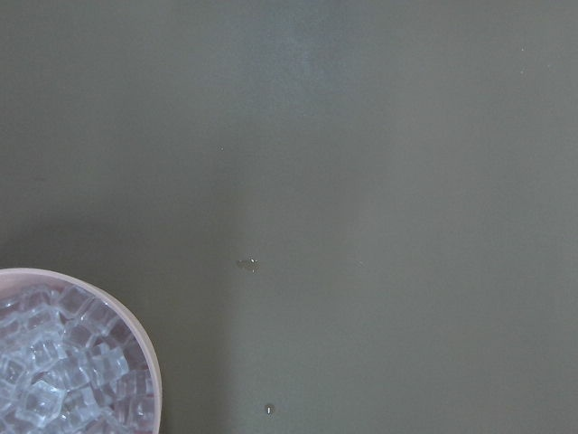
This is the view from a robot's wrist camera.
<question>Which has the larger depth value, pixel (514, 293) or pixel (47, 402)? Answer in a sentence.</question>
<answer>Pixel (514, 293), it's more distant.</answer>
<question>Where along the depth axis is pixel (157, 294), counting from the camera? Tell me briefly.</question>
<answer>Somewhere near 15.5 inches.</answer>
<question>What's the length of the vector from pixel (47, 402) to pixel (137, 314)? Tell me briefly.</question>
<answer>Estimated: 3.9 inches.</answer>
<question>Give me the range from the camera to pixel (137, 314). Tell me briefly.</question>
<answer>Roughly 15.4 inches.</answer>
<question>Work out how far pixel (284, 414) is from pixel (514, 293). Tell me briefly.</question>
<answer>Around 9.9 inches.</answer>
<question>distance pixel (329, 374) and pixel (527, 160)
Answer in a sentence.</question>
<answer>It comes to 11.5 inches.</answer>
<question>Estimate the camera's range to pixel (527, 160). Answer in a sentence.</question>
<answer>It's about 16.7 inches away.</answer>
